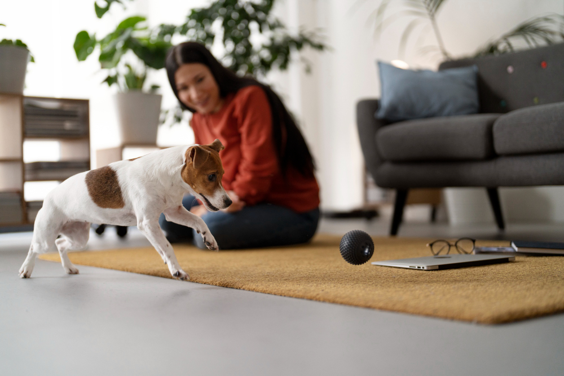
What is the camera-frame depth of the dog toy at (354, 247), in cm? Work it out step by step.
Edges: (356, 229), (356, 264)
Real size across the line of sight ≈ 9.6 cm
Size in pixels = 264 − 229 = 35 px
Focal length ≈ 510 px
Distance = focal length × real size ÷ size in pixels = 510 × 9.6 ÷ 35 = 139.9 cm
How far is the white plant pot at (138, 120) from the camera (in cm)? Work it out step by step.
Edges: (138, 90), (138, 144)
Real size across the line of sight ≈ 33.0 cm
Size in pixels = 144 − 90 = 54 px
Distance = focal length × real size ÷ size in pixels = 510 × 33.0 ÷ 54 = 311.7 cm
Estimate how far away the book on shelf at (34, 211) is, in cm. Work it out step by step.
Edges: (33, 200), (32, 223)
Real size across the line of sight ≈ 11.6 cm
Size in pixels = √((33 − 32)² + (223 − 200)²) = 23 px
Distance = focal length × real size ÷ size in pixels = 510 × 11.6 ÷ 23 = 257.2 cm
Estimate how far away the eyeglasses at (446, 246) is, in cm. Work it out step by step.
Edges: (427, 245), (475, 243)
Real size across the line of sight ≈ 18.5 cm
Size in pixels = √((475 − 427)² + (245 − 243)²) = 48 px
Distance = focal length × real size ÷ size in pixels = 510 × 18.5 ÷ 48 = 196.6 cm
